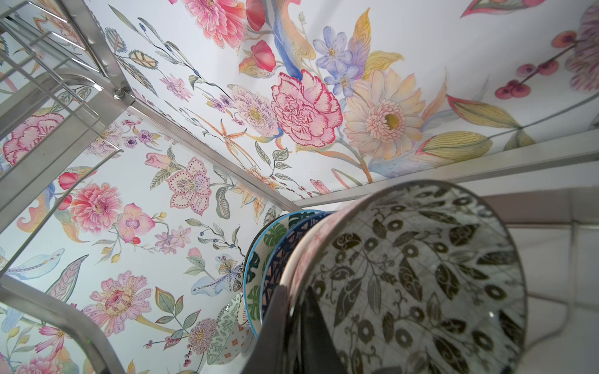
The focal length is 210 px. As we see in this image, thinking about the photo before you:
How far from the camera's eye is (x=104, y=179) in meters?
0.61

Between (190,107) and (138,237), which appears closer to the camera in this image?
(190,107)

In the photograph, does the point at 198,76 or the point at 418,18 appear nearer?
the point at 418,18

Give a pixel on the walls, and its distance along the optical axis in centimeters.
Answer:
(356, 48), 22.3 centimeters

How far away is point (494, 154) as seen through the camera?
222 mm

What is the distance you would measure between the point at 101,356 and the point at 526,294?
321mm

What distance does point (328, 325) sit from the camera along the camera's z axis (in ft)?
0.34

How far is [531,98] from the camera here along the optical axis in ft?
0.58

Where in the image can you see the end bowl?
(421, 275)

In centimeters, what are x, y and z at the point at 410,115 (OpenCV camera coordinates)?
(14.1, -6.8, 24.8)

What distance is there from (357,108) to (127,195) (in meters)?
0.69

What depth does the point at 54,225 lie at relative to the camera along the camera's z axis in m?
0.56

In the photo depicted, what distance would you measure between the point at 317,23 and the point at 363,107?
10.9cm

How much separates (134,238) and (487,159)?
80.4cm

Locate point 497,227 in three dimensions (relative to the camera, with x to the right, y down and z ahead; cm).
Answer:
(9.6, 2.2, 9.7)

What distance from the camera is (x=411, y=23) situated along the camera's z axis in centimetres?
18.3

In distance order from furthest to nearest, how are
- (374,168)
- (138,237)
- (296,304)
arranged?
1. (138,237)
2. (374,168)
3. (296,304)

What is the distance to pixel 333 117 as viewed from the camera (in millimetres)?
317

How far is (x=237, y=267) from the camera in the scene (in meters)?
0.71
